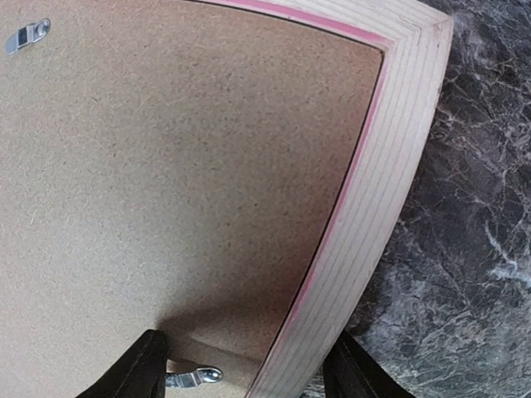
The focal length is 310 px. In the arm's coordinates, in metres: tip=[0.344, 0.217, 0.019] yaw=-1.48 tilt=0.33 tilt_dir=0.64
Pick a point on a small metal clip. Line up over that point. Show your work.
Small metal clip: pixel (34, 32)
Where the gripper would land: (246, 343)
Offset right in the picture ~ -0.084 m
Offset up in the picture ~ 0.114 m
Picture right, in the arm's axes = (cos(yaw), sin(yaw)) = (cos(-1.48), sin(-1.48)) = (0.091, -0.996)
Picture up, in the arm's axes = (-sin(yaw), cos(yaw)) = (0.996, 0.091)
Move = offset right * picture right + offset up * picture up = -0.084 * (0.091, -0.996) + 0.114 * (0.996, 0.091) = (0.106, 0.094) m
Goal = tip + move = (0.344, 0.217) + (0.106, 0.094) = (0.450, 0.311) m
Distance to move = sqrt(0.106**2 + 0.094**2) = 0.142 m
Lined up already (within 0.02 m)? 0.142 >= 0.02, so no
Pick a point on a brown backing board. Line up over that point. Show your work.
Brown backing board: pixel (160, 150)
Where the gripper would land: (246, 343)
Offset right in the picture ~ -0.025 m
Offset up in the picture ~ 0.065 m
Picture right, in the arm's axes = (cos(yaw), sin(yaw)) = (cos(-1.48), sin(-1.48)) = (0.091, -0.996)
Picture up, in the arm's axes = (-sin(yaw), cos(yaw)) = (0.996, 0.091)
Move = offset right * picture right + offset up * picture up = -0.025 * (0.091, -0.996) + 0.065 * (0.996, 0.091) = (0.062, 0.031) m
Goal = tip + move = (0.344, 0.217) + (0.062, 0.031) = (0.406, 0.248) m
Distance to move = sqrt(0.062**2 + 0.031**2) = 0.069 m
Lined up already (within 0.02 m)? 0.069 >= 0.02, so no
